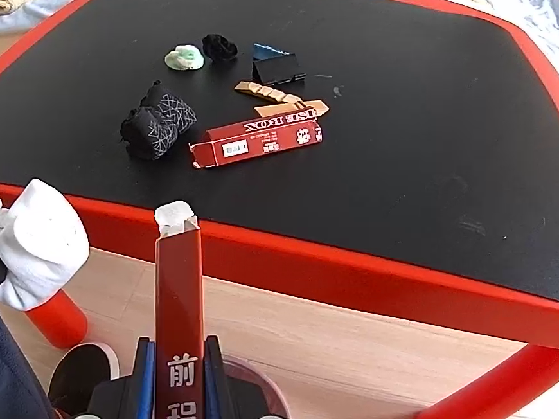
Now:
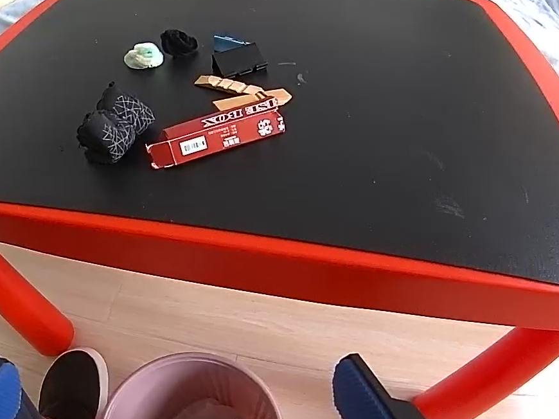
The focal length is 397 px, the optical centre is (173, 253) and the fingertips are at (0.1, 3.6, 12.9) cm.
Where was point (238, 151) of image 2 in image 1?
[277, 157]
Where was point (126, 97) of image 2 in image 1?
[170, 96]
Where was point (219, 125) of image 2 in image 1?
[260, 131]
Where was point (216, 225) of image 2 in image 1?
[255, 226]
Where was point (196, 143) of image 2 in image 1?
[238, 146]
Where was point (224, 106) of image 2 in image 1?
[265, 112]
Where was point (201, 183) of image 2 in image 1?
[240, 185]
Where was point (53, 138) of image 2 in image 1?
[92, 133]
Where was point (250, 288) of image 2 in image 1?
[283, 290]
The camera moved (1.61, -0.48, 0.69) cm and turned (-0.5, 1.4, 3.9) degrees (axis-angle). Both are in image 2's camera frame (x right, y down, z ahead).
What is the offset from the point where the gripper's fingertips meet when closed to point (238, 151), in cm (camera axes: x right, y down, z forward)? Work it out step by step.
In image 1: (277, 157)
Lens distortion: too large to triangulate
Depth by eye ~ 24.7 cm
Right of the camera ~ 4.2 cm
Down from the camera ~ -6.5 cm
From the fingertips = (right, down, depth) - fingertips = (4.2, -6.5, 24.7) - (0.1, 3.6, 12.9) = (4.1, -10.1, 11.8) cm
Between the fingers? no
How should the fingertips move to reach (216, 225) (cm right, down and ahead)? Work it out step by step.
In image 1: (255, 226)
Lens distortion: small
With the camera's turn undone = (255, 226) rotated by (0.5, -1.4, -3.9) degrees = (243, 217)
Disparity in x = 243 - 216 = 27 px
Pixels from centre = 243 - 173 = 70 px
Depth = (focal length * move right - pixels from centre * move ahead) / disparity = (397 * 1.61 - 70 * 0.69) / 27 = (639.17 - 48.3) / 27 = 590.87 / 27 = 21.9 cm
Right of the camera = (x - centre x) * depth / focal length = (216 - 173) * 21.9 / 397 = 2.4 cm
Down from the camera = (y - centre y) * depth / focal length = (225 - 253) * 21.9 / 397 = -1.5 cm
From the fingertips = (right, down, depth) - fingertips = (2.4, -1.5, 21.9) - (0.1, 3.6, 12.9) = (2.3, -5.1, 9.0) cm
Between the fingers? no
